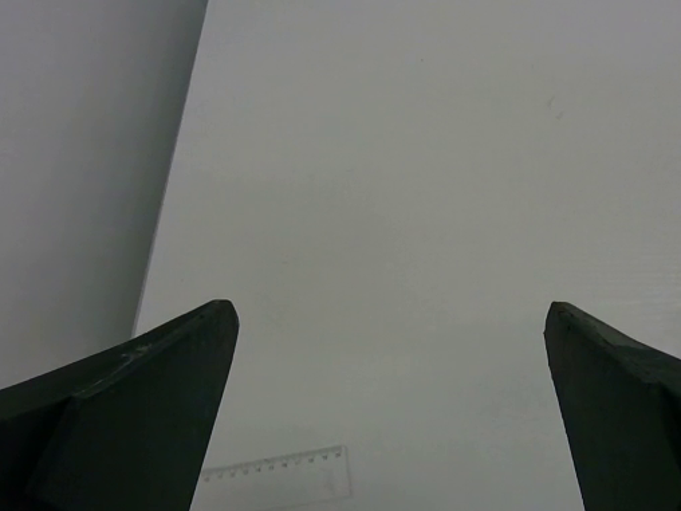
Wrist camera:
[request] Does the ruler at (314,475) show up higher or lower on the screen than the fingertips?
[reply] Lower
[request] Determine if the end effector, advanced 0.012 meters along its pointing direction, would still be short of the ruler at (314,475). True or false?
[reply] True
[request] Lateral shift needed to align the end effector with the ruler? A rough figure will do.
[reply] 0.06 meters to the left
